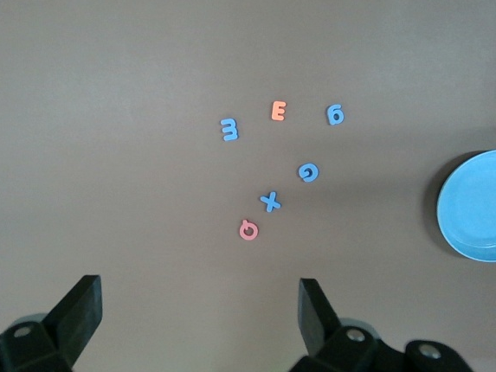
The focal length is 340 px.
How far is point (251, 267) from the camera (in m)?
0.628
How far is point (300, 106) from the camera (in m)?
0.577
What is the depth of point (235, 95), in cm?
58.0
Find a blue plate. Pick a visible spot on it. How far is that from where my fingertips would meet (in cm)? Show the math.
Where the fingertips would meet: at (200, 294), depth ~ 16.4 cm
Blue plate: at (466, 212), depth ~ 58.7 cm
Ahead = object depth - fingertip depth = 58.7 - 16.4 = 42.3 cm
Right of the fingertips ~ 44.2 cm
Down from the fingertips ~ 1.6 cm
Straight-line distance = sqrt(ahead**2 + right**2 + down**2) = sqrt(42.3**2 + 44.2**2 + 1.6**2) = 61.2 cm
